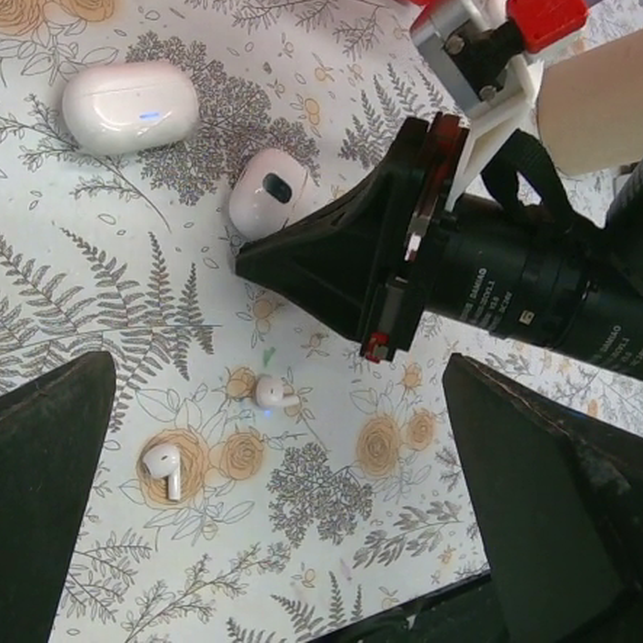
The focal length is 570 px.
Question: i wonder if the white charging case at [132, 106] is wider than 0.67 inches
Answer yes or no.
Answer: Yes

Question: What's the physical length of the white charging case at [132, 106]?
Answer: Roughly 2.6 inches

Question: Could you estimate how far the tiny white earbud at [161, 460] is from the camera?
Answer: Roughly 10.8 inches

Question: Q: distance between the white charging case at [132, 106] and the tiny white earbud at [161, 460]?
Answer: Roughly 6.6 inches

